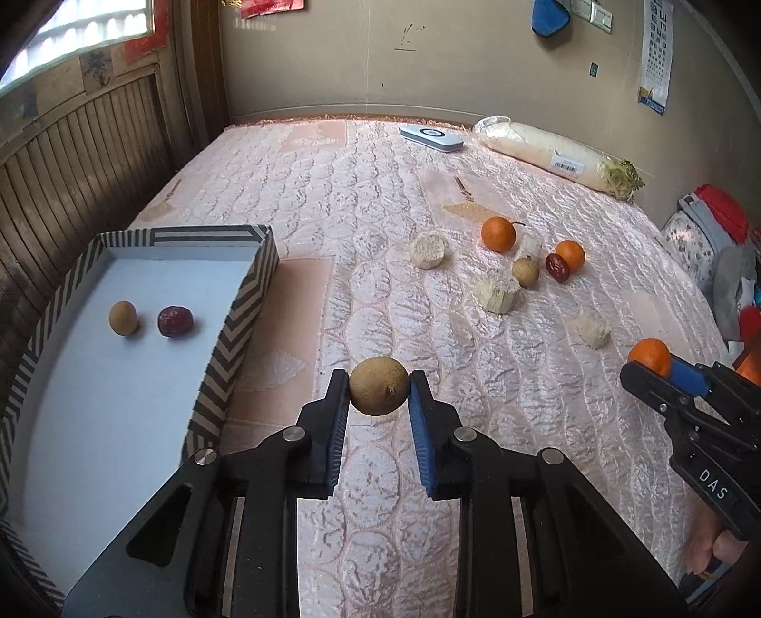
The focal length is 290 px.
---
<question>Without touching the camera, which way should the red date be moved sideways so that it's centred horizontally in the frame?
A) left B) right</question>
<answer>B)</answer>
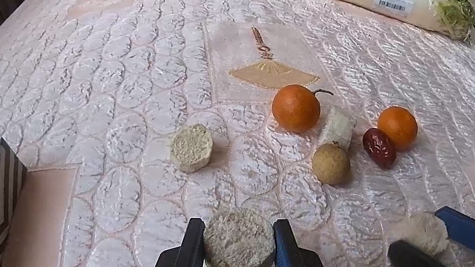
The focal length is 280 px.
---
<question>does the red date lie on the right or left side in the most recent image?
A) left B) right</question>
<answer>B)</answer>
